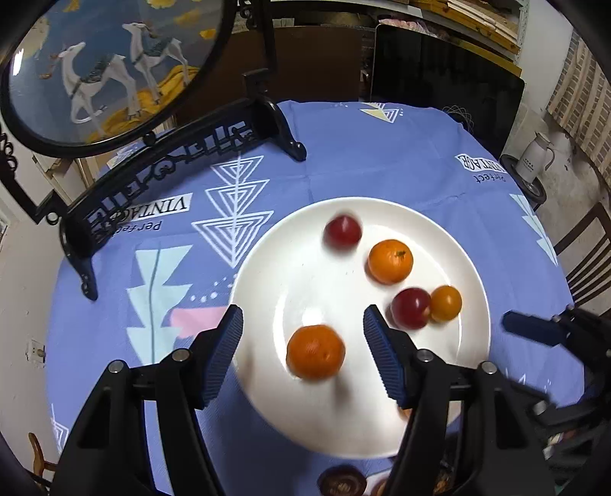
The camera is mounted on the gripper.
From the camera, how far is the spot at 364,275?
[a] 234mm
[b] 363mm
Answer: a
Quick one: depth of the spot at 364,249?
[a] 507mm
[b] 121mm
[c] 248mm
Answer: c
Estimate how far from the lens the spot at 471,149 is.
[a] 359mm
[b] 214mm
[c] 76mm
[d] 127mm
Answer: a
Which one's nearer, the spot at 159,303 or the spot at 284,351?
[a] the spot at 159,303
[b] the spot at 284,351
Answer: b
Let me know the depth of the spot at 391,345.
[a] 178mm
[b] 389mm
[c] 81mm
Answer: c
How far away from the viewer does the spot at 334,131 sit?
[a] 568mm
[b] 379mm
Answer: b
Length of the straight line joining the spot at 364,249 and the spot at 284,351?
[a] 52mm
[b] 134mm
[c] 84mm
Answer: b
Between the spot at 364,275 and the spot at 471,149, how far is it?
[a] 391mm
[b] 771mm
[c] 1521mm
Answer: a
